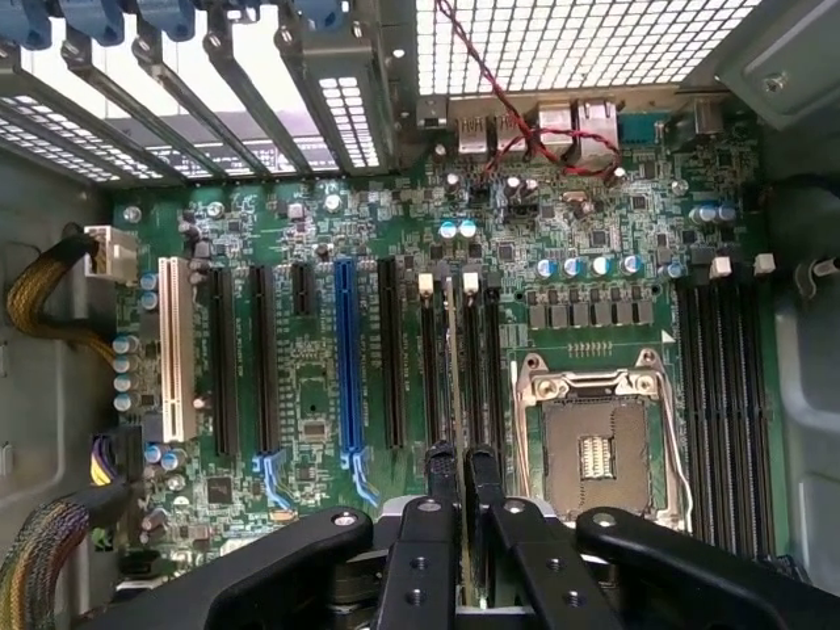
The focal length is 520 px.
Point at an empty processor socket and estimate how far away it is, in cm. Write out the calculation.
Location: (597, 448)
Endpoints: (546, 463), (647, 456)
Size in the image = √((647 − 546)² + (463 − 456)²) = 101 px
Actual size ≈ 4.8 cm
Distance from the camera = focal length × actual size / size in the image = 520 × 4.8 / 101 = 24.7 cm
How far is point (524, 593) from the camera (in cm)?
8.3
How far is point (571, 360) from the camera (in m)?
0.249
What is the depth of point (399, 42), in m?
0.175
